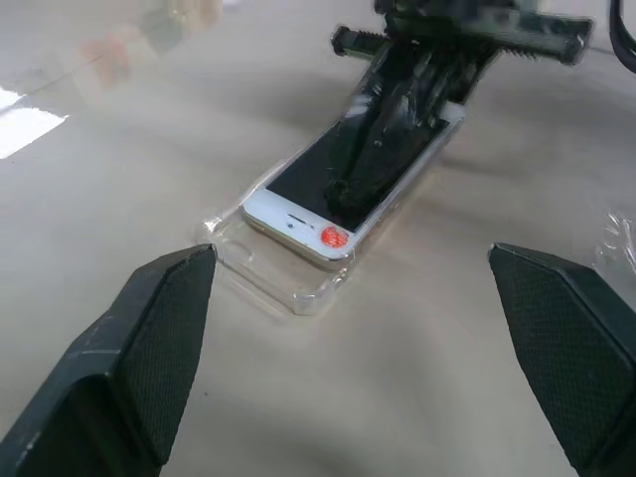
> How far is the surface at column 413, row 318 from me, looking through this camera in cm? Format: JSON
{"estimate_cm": 15.2}
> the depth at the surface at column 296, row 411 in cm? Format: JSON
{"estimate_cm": 12.5}
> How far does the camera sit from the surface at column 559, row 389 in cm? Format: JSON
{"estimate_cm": 7.2}
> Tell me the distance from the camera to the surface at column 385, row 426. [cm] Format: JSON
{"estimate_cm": 12.4}
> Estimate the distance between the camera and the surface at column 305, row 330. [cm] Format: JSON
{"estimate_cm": 14.8}
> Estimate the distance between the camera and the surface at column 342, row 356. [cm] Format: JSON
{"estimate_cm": 14.1}
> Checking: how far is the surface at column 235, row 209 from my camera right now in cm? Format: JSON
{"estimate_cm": 18.4}
